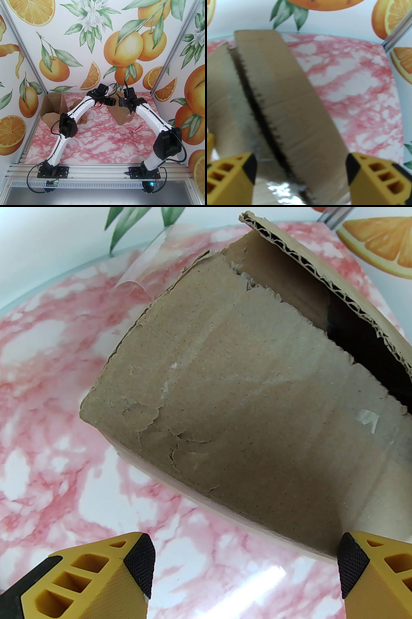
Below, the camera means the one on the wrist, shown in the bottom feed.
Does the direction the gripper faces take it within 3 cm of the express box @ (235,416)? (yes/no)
no
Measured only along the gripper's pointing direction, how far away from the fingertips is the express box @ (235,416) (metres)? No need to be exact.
0.01 m
